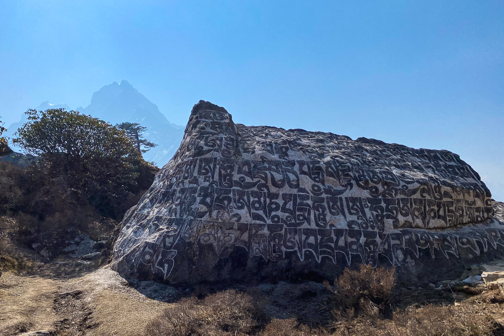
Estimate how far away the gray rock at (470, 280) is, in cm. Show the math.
Edge pixels: (462, 281), (481, 279)
True size: about 33.4 cm
Apparent size = sqrt((481 - 462)^2 + (281 - 279)^2) = 19 px
Focal length: about 310 px
Depth = focal length * true size / apparent size = 310 * 33.4 / 19 = 544.9 cm
